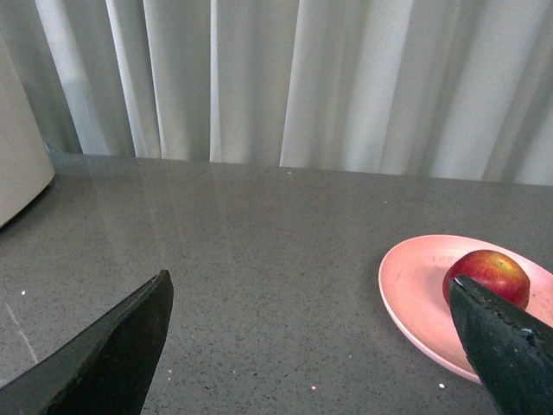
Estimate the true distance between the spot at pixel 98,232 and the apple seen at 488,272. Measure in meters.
0.540m or so.
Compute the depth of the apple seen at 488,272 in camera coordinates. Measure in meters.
Its depth is about 0.360m.
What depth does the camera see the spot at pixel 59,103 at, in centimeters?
I'd say 76.2cm.
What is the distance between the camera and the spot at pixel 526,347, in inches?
Estimated at 2.8in.
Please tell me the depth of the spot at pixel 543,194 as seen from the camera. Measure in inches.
Roughly 25.7in from the viewpoint.
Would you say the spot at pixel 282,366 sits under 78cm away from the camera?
yes
